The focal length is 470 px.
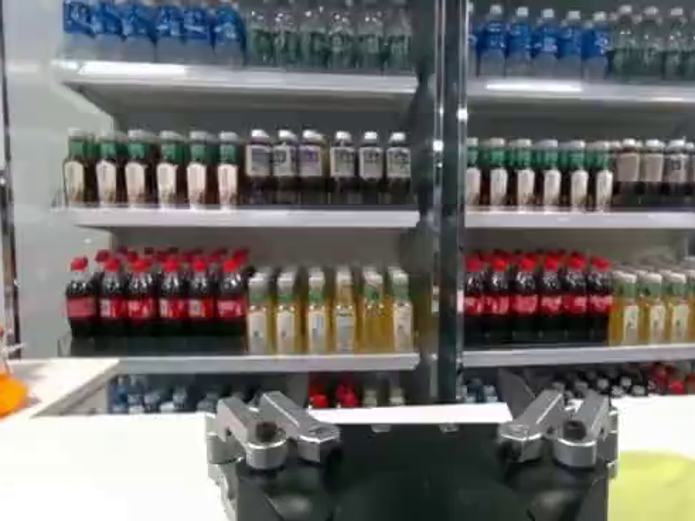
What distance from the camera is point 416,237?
1.206 metres

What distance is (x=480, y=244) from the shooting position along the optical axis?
57.16 inches

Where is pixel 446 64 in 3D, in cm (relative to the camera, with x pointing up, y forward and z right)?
(45.2, 106.9, 23.0)

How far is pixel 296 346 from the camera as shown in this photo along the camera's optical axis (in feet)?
3.849

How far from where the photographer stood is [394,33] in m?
1.204

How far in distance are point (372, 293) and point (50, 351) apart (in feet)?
2.954

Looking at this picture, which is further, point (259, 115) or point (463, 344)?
point (259, 115)

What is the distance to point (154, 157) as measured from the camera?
119.4 centimetres

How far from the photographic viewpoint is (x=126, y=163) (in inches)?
46.90

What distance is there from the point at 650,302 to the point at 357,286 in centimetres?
78.6

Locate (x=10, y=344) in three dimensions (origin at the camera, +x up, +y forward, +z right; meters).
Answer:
(-0.180, 1.033, -0.715)

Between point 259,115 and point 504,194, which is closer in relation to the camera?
point 504,194

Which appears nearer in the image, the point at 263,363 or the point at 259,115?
the point at 263,363

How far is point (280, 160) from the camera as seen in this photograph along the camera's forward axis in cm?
118.4

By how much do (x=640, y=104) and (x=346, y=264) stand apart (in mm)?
962

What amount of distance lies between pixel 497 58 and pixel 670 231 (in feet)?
2.878

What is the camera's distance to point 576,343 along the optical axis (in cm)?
119.6

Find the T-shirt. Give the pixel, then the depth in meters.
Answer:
[681, 489], 0.412 meters
